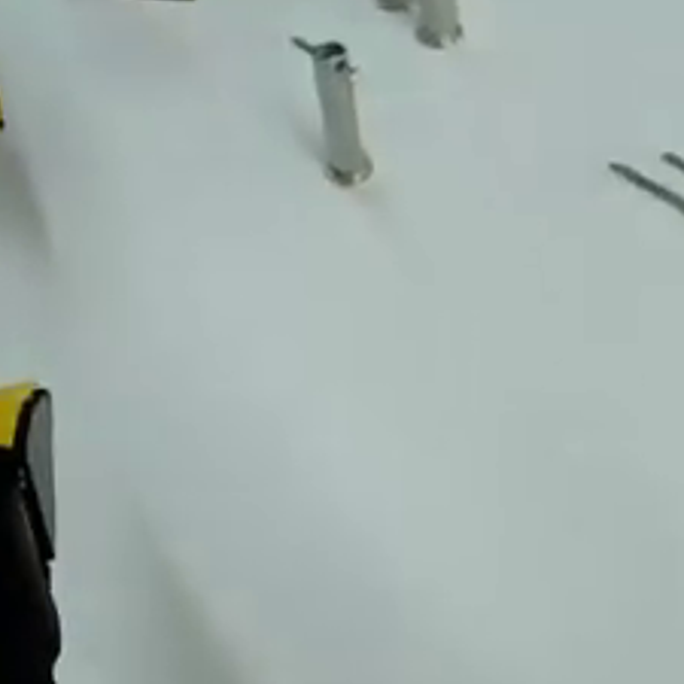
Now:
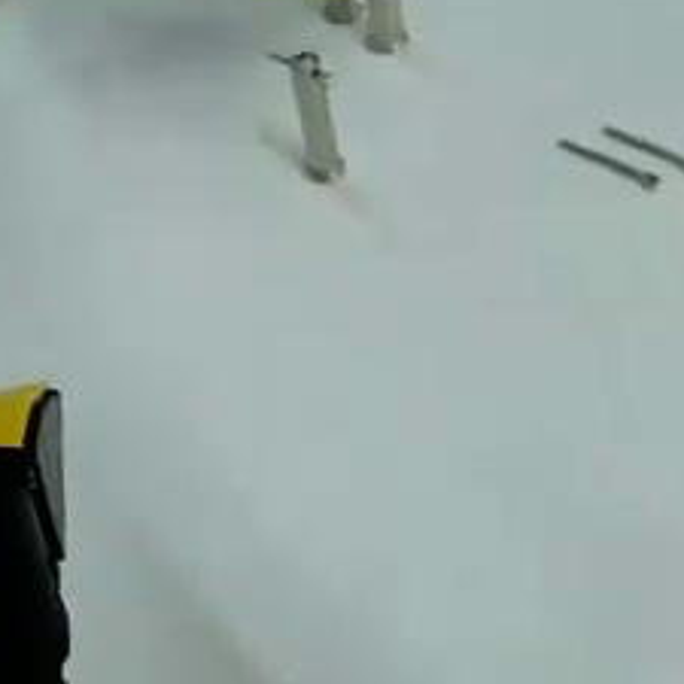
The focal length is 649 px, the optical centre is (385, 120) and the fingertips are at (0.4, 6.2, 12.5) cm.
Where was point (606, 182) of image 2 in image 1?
[659, 214]
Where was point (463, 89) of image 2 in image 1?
[514, 91]
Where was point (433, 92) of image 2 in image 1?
[480, 92]
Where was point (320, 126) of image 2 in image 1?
[345, 124]
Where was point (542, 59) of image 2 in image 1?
[602, 67]
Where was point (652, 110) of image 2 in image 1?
out of view
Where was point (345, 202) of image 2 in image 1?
[370, 205]
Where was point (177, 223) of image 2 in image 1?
[187, 213]
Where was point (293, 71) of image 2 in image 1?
[316, 62]
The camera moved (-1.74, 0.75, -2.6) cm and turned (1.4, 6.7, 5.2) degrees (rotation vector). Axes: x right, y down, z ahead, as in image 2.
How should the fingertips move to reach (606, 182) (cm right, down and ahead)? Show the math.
In image 1: (659, 214)
Lens distortion: too large to triangulate
Depth ≈ 27.8 cm
Right of the camera ≈ 9.9 cm
Down from the camera ≈ 2.8 cm
From the fingertips = (right, down, depth) - fingertips = (9.9, 2.8, 27.8) - (0.4, 6.2, 12.5) = (9.5, -3.4, 15.3) cm
If I closed now, would that point be between the fingertips? no
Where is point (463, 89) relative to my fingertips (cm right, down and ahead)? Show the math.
In image 1: (514, 91)
Lens distortion: small
Without the rotation = (514, 91) rotated by (-1.4, -6.7, -5.2) degrees = (434, 99)
Disparity in x = 434 - 463 = -29 px
Pixels from centre = 434 - 385 = 49 px
Depth = (focal length · move right - pixels from centre · move ahead) / disparity = (649 · (-1.74) - 49 · (-2.6)) / (-29) = (-1129.26 - (-127.4)) / (-29) = -1001.86 / (-29) = 34.5 cm
Right of the camera = (x - centre x) · depth / focal length = (463 - 385) · 34.5 / 649 = 4.1 cm
Down from the camera = (y - centre y) · depth / focal length = (89 - 120) · 34.5 / 649 = -1.6 cm
From the fingertips = (right, down, depth) - fingertips = (4.1, -1.6, 34.5) - (0.4, 6.2, 12.5) = (3.7, -7.8, 22.0) cm
If I closed now, would that point be between the fingertips? no
